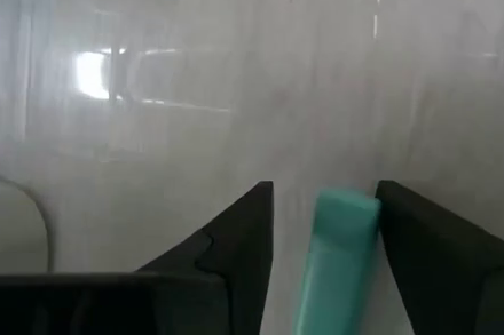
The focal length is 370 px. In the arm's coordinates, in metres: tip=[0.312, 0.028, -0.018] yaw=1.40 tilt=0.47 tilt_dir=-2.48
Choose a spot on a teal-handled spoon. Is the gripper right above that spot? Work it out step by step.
Teal-handled spoon: at (337, 260)
Going straight down, the gripper lands at: (329, 196)
Error right in the picture ≈ 0.006 m
Error up in the picture ≈ -0.012 m
Picture right, in the arm's axes = (cos(yaw), sin(yaw)) = (cos(1.40), sin(1.40)) = (0.170, 0.985)
Picture up, in the arm's axes = (-sin(yaw), cos(yaw)) = (-0.985, 0.170)
Move = error right × picture right + error up × picture up = 0.006 × (0.170, 0.985) + (-0.012) × (-0.985, 0.170) = (0.013, 0.004) m
Target = tip + move = (0.312, 0.028) + (0.013, 0.004) = (0.325, 0.032) m
Length of the move = √(0.013² + 0.004²) = 0.014 m
Lined up (within 0.02 m)? 0.014 < 0.02, so yes
